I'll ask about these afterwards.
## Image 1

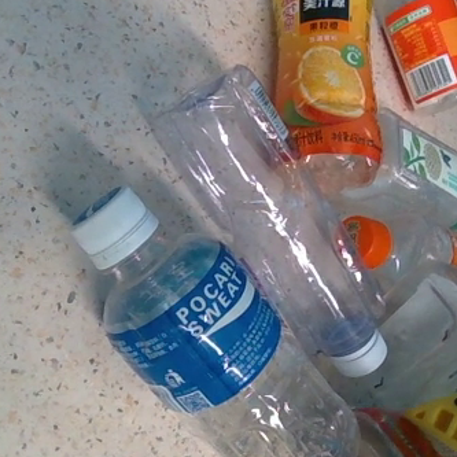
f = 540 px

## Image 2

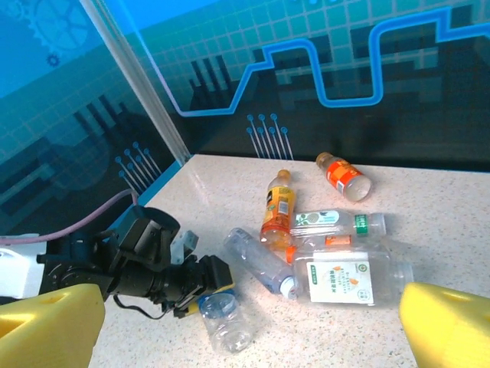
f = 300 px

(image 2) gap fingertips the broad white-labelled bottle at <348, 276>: 36.8 cm
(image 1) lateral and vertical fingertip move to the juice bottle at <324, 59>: 5.4 cm to the right and 1.1 cm up
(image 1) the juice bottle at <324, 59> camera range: 30.0 cm
